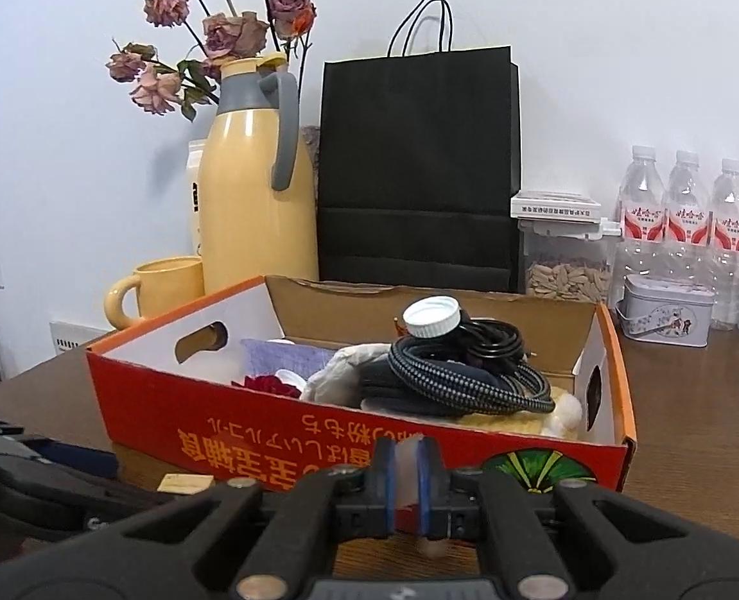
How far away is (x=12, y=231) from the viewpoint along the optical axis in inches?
46.31

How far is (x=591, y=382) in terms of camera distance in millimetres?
294

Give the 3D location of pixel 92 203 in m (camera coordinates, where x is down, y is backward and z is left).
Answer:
(-0.239, -0.981, 0.657)

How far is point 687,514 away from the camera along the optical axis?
20.5cm

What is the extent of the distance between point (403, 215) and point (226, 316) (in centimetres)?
26.3

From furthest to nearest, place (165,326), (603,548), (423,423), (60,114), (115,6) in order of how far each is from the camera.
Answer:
(60,114) → (115,6) → (165,326) → (423,423) → (603,548)

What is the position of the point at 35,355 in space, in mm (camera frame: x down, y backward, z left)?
(156, -1265, 1088)

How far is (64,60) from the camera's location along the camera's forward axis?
93.0 cm

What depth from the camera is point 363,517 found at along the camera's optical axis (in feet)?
0.286

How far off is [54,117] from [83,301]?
49.7 cm

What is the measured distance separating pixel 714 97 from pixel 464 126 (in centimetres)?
36.2

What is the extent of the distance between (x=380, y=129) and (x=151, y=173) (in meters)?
0.553

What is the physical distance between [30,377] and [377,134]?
503 mm

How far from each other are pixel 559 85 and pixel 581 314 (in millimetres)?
372

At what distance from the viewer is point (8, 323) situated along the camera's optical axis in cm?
131.2

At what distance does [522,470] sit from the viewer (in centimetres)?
18.2

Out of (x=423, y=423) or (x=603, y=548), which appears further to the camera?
(x=423, y=423)

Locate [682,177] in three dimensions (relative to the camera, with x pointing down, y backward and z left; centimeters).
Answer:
(-16.8, -50.8, -40.1)

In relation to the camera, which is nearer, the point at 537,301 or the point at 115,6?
the point at 537,301

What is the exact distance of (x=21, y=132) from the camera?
41.93 inches

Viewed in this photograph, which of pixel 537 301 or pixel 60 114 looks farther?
pixel 60 114

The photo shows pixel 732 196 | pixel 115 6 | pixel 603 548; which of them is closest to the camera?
pixel 603 548

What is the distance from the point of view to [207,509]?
78 mm
